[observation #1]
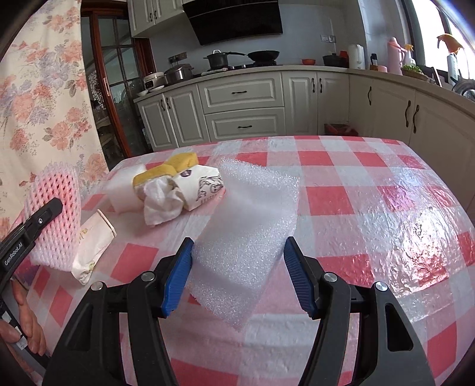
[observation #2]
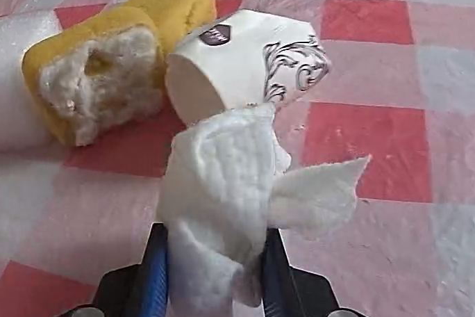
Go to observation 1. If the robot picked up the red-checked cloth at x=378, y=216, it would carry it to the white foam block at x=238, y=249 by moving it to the left in the frame.
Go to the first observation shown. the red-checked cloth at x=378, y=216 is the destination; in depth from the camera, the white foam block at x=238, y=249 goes farther
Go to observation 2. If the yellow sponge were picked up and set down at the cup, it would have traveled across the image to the right.
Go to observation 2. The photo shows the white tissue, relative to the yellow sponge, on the right.
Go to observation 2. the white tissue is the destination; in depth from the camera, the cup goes closer
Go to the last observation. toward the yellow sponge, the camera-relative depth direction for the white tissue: farther
